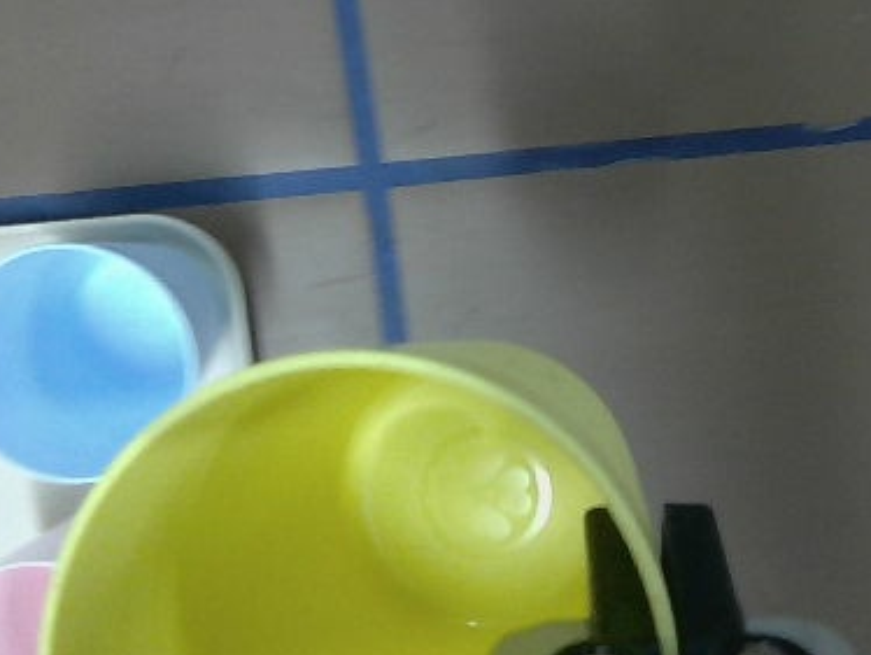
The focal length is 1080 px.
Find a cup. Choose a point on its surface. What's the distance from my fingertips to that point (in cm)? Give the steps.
Where the fingertips would meet: at (649, 573), depth ≈ 16.0 cm
Cup: at (338, 518), depth ≈ 20.1 cm
Ahead = object depth − fingertip depth = 20.1 − 16.0 = 4.1 cm
Right of the fingertips ≈ -5.5 cm
Down from the fingertips ≈ 0.4 cm
Distance = √(ahead² + right² + down²) = √(4.1² + (-5.5)² + 0.4²) = 6.9 cm
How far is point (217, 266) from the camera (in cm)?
41.6
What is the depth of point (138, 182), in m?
0.42
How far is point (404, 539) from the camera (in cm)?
20.8
